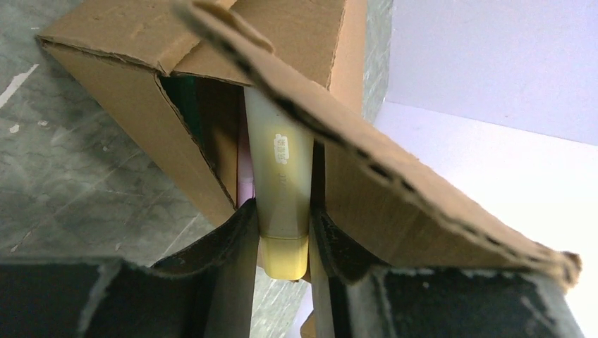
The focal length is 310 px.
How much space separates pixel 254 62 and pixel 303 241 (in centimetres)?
8.3

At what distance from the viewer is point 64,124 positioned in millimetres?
127

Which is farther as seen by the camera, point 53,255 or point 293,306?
point 293,306

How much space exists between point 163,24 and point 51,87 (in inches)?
2.25

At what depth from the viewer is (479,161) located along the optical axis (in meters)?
0.71

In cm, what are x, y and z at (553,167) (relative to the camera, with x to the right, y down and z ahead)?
(56.5, -0.8, 66.7)

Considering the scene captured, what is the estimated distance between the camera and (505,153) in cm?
70.4

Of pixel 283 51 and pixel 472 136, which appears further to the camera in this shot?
pixel 472 136

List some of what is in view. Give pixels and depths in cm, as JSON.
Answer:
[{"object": "cream stick", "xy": [282, 176], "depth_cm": 11.6}]

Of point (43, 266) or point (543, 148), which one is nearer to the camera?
point (43, 266)

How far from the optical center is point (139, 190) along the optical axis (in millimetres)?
172

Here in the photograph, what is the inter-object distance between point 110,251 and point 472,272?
0.18 meters

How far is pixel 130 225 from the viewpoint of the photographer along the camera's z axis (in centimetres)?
17.3

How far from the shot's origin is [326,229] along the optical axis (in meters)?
0.10

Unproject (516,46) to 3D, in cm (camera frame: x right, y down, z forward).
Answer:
(39.3, -22.4, 54.1)

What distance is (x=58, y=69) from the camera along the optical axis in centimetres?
11.9

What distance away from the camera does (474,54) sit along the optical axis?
593mm

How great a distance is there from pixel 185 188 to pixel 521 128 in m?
0.80
